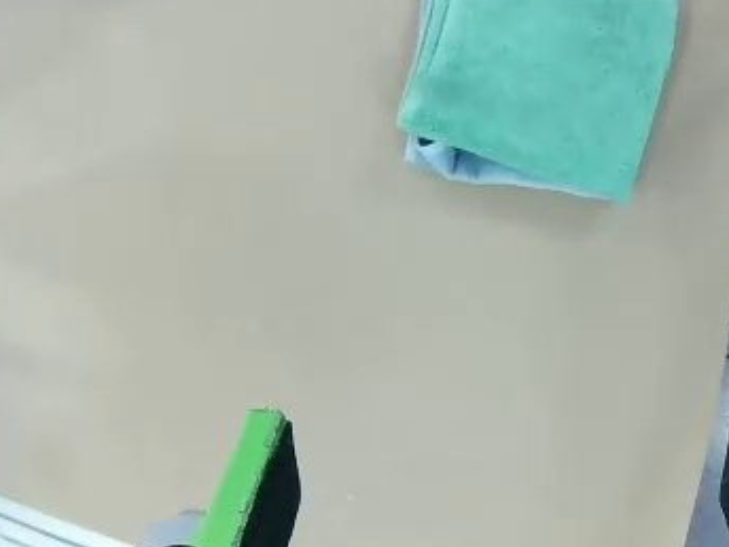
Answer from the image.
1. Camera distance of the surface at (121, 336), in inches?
25.7 inches, roughly.
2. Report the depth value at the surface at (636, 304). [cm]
The depth is 55.2 centimeters.
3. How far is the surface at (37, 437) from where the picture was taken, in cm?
The depth is 68.4 centimeters.
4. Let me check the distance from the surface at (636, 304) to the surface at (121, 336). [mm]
roughly 431 millimeters
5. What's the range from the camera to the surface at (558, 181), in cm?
53.6 centimeters, roughly.
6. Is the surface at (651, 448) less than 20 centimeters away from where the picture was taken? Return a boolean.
False
